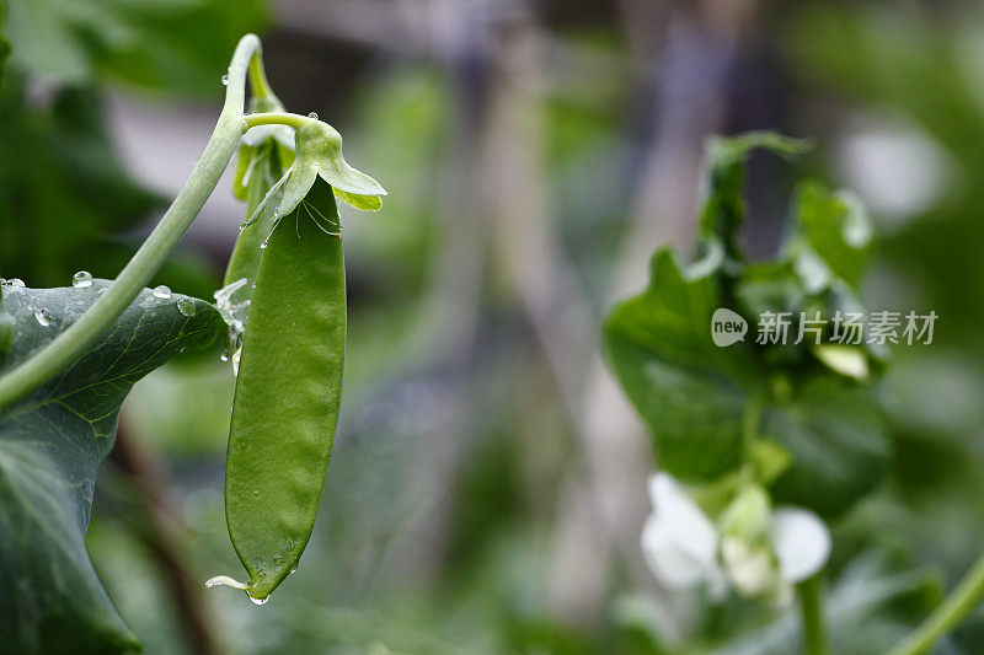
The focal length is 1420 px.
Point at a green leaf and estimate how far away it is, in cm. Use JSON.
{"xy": [680, 370], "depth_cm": 32.1}
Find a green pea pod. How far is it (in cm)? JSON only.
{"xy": [288, 393], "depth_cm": 23.3}
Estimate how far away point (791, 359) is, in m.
0.302
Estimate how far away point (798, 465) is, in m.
0.318
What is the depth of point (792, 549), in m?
0.298
